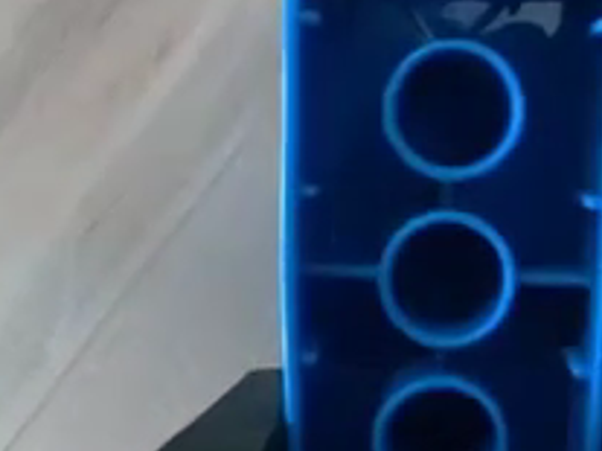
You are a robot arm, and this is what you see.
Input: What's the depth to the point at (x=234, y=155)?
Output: 11.6 centimetres
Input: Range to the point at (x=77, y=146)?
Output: 12.0 centimetres
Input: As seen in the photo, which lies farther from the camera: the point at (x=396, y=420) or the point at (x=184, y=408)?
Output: the point at (x=184, y=408)
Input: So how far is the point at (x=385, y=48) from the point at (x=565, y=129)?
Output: 1.9 centimetres
